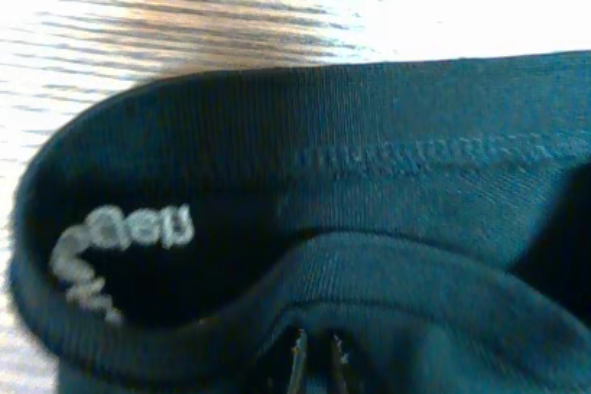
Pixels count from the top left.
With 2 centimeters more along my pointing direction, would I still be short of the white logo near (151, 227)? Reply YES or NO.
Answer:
NO
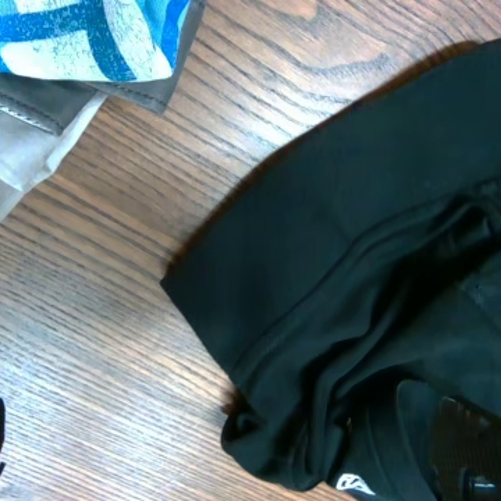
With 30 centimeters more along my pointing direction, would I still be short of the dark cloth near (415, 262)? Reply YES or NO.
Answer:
NO
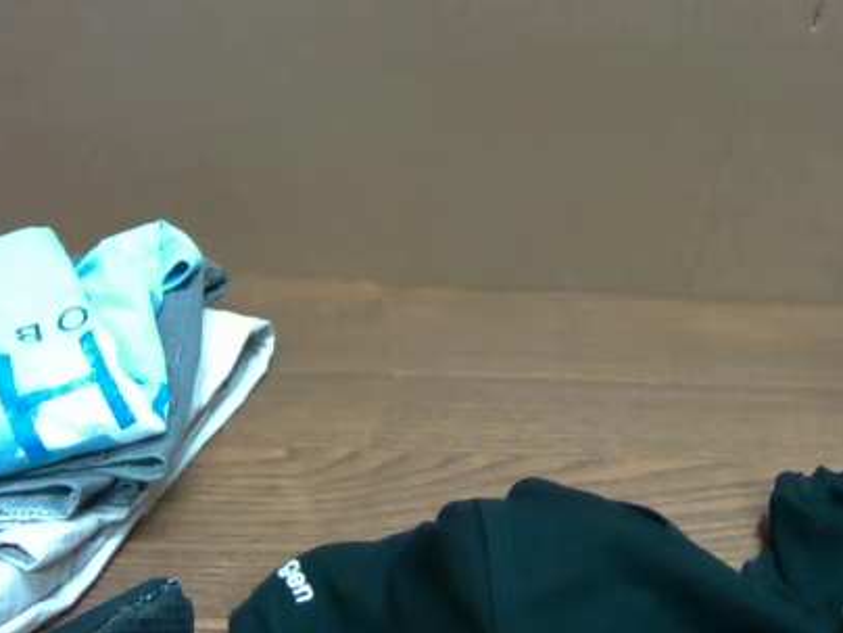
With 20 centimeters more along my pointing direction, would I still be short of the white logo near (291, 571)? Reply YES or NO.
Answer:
NO
